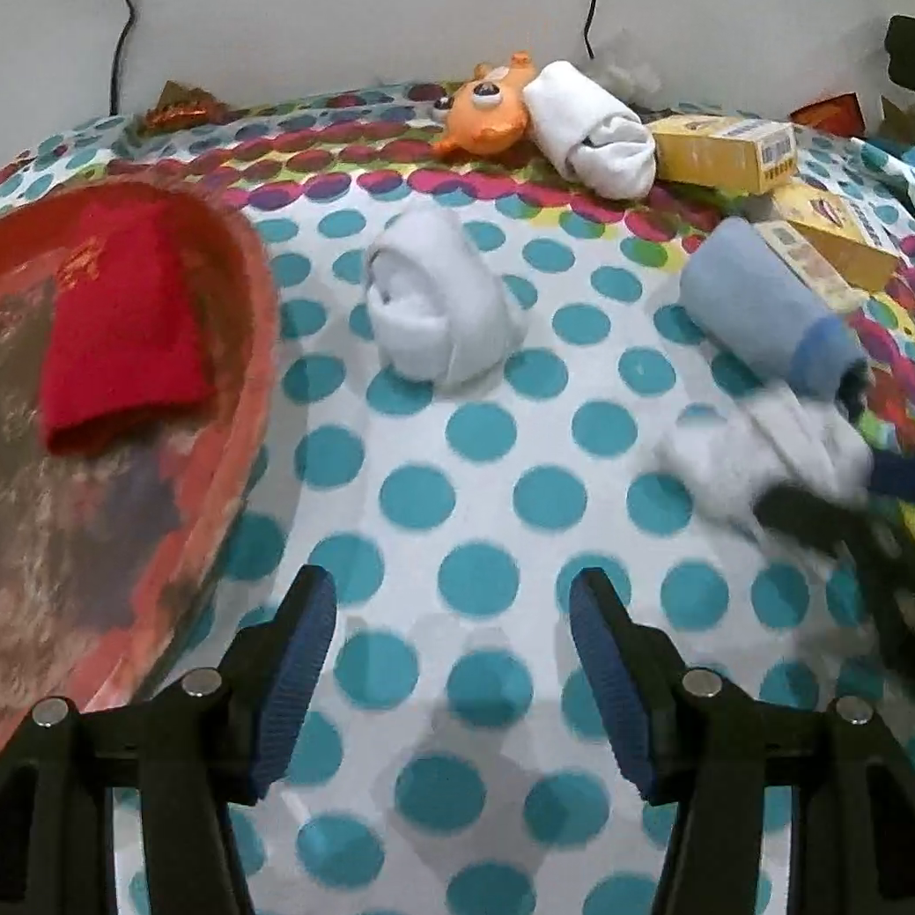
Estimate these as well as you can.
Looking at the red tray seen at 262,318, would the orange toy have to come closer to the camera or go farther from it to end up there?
Closer.
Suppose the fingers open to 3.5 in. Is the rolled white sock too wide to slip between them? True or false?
False.
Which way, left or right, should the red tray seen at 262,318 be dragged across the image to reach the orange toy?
Right.
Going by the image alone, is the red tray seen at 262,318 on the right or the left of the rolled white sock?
Left.
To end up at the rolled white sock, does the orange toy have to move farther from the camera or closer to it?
Closer.
